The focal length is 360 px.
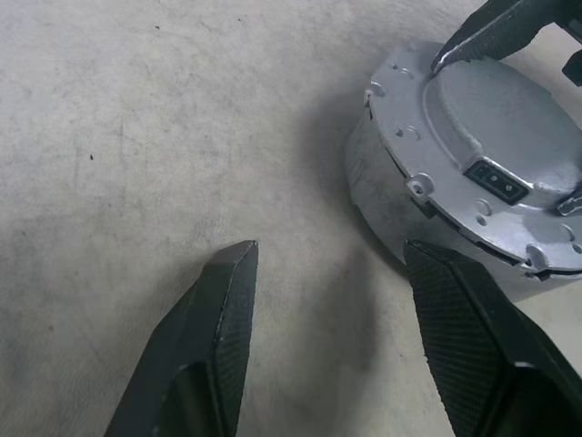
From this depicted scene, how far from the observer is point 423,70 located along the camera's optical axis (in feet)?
0.376

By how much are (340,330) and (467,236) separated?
0.126 ft

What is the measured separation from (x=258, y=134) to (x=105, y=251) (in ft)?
0.178

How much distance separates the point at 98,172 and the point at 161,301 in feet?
0.132

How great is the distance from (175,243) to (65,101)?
0.175 ft

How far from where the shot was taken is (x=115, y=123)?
0.318 ft

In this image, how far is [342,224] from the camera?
0.095 metres

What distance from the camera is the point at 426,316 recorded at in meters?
0.087

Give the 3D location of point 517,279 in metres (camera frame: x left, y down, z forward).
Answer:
(-0.056, 0.015, 0.089)

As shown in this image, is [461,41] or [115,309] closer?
[115,309]

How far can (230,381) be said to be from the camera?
70 millimetres

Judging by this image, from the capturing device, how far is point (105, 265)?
0.075 metres

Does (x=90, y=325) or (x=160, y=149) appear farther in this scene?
(x=160, y=149)

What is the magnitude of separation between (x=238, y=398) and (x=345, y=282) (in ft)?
0.118

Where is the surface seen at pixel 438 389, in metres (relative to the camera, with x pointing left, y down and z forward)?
(-0.033, 0.038, 0.080)

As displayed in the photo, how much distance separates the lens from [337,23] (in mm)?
147

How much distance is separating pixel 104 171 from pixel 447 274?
0.277ft

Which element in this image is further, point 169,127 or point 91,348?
point 169,127

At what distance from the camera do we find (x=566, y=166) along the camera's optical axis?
96 mm

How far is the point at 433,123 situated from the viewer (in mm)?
95

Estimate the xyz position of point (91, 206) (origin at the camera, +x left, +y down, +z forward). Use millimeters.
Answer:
(47, -3, 83)
